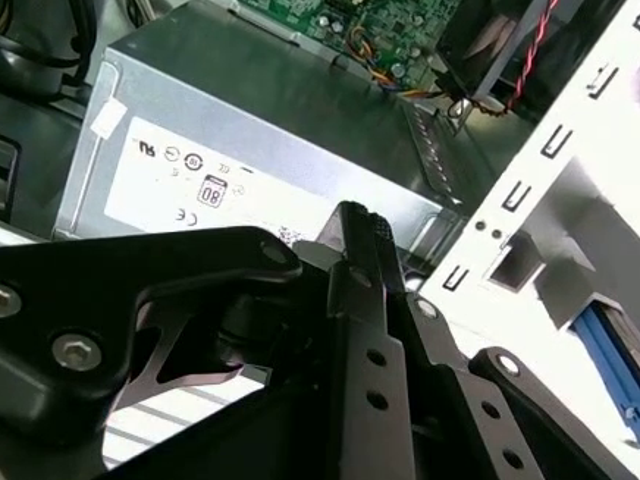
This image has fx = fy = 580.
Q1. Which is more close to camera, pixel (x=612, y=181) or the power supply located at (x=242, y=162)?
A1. It looks like the power supply located at (x=242, y=162) is nearer.

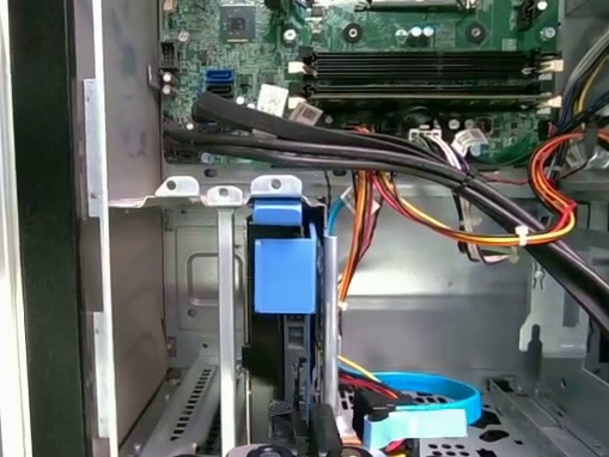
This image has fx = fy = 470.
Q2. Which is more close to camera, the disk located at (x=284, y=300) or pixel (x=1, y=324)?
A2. It looks like the disk located at (x=284, y=300) is nearer.

